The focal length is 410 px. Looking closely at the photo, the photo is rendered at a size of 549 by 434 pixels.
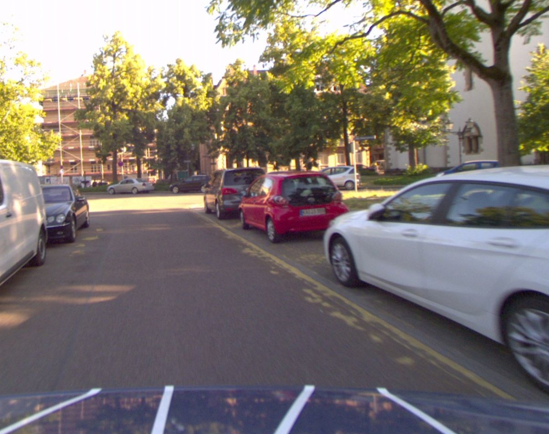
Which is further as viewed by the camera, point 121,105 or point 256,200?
point 121,105

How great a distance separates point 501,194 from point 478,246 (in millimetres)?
460

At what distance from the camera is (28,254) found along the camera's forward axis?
5888 mm

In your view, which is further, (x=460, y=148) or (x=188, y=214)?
(x=460, y=148)

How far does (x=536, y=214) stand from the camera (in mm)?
3424

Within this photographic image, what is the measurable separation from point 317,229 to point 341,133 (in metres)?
51.6

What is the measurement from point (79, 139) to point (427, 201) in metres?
64.0

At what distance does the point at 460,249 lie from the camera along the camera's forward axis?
3.92m

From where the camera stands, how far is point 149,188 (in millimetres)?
34420

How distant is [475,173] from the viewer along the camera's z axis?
26664 millimetres

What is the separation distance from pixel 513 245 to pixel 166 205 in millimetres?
18976

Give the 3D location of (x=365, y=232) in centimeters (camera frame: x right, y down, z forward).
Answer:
(94, 17, 516)

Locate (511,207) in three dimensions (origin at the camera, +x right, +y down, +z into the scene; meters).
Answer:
(1.66, -0.09, 3.62)

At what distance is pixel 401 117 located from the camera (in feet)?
101

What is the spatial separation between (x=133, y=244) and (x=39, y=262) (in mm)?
2933

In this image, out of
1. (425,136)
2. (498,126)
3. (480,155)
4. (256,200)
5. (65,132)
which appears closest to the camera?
(256,200)

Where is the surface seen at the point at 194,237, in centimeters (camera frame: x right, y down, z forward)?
(-221, 56, 1089)

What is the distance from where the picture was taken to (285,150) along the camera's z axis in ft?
112

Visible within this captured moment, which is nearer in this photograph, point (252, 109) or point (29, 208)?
point (29, 208)

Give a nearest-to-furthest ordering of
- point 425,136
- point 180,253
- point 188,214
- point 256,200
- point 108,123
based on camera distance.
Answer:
point 180,253 < point 256,200 < point 188,214 < point 425,136 < point 108,123

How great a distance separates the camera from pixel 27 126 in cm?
2270

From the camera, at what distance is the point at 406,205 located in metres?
4.69

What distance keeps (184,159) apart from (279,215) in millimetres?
31128
